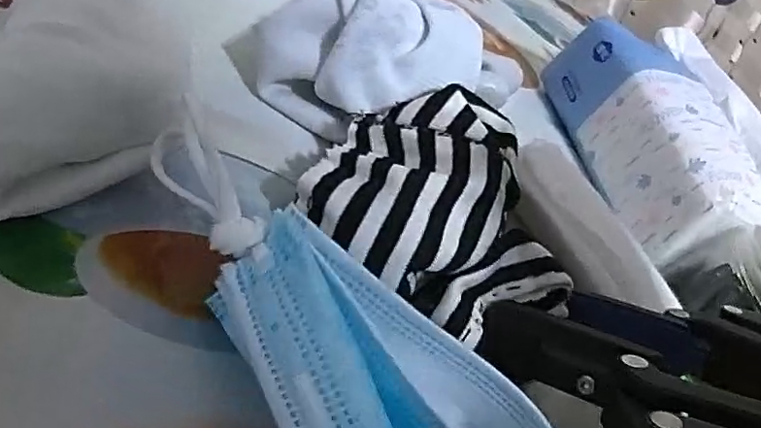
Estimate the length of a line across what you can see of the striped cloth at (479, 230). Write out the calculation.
Real size ≈ 8.5 cm
Edge pixels: (353, 120), (562, 304)
Size in the image = sqrt((562 - 353)^2 + (304 - 120)^2) = 278 px
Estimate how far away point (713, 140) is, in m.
0.236
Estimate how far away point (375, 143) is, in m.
0.175
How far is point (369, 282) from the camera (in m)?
0.126
